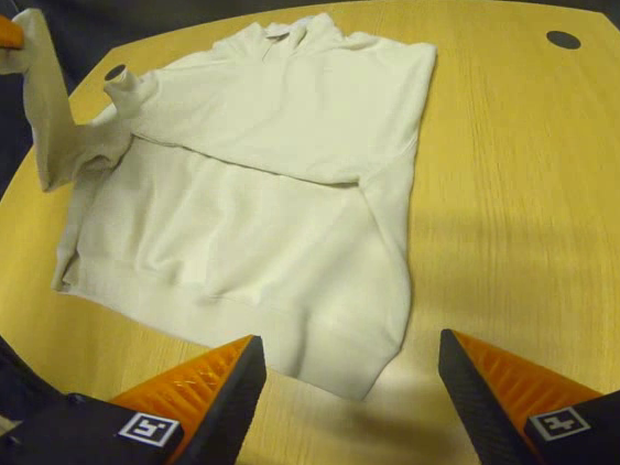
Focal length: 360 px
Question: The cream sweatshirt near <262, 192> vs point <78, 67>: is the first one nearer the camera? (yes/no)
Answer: Yes.

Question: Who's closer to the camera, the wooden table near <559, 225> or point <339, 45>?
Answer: wooden table near <559, 225>

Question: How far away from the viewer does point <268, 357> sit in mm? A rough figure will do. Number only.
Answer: 254

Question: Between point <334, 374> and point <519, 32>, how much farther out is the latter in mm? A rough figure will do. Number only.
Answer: 135

